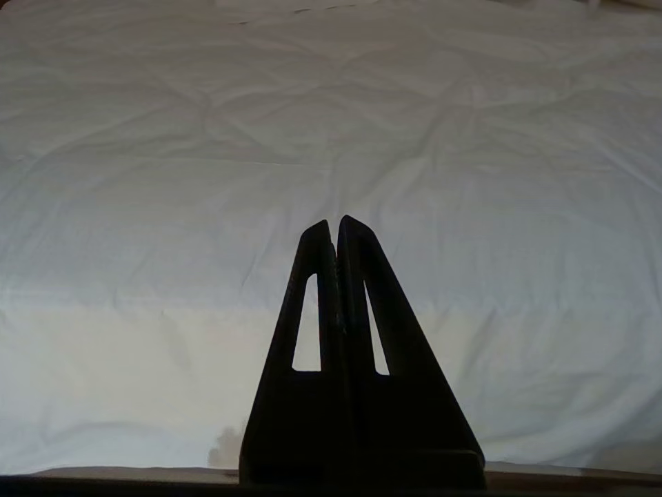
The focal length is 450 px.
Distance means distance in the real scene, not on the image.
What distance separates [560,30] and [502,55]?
132 millimetres

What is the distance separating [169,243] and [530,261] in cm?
28.8

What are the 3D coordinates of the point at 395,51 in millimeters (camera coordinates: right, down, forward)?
(89, -274, 635)

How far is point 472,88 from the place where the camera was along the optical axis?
0.552 meters

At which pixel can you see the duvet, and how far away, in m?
(197, 172), 0.413 m

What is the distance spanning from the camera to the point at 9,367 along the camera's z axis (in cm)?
39.2

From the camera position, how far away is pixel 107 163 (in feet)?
1.378

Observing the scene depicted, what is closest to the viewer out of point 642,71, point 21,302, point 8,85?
point 21,302

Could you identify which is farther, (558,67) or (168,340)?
(558,67)

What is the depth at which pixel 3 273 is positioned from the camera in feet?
1.145

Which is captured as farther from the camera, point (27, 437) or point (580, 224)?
point (27, 437)

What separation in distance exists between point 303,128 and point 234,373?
10.19 inches

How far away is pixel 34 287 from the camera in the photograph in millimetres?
345

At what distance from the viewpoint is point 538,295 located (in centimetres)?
35.2

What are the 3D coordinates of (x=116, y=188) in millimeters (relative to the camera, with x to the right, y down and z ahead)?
(-197, -55, 396)

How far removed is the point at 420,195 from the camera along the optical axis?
1.284 feet

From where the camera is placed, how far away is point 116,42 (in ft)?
2.132

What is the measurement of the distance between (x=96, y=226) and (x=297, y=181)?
178mm
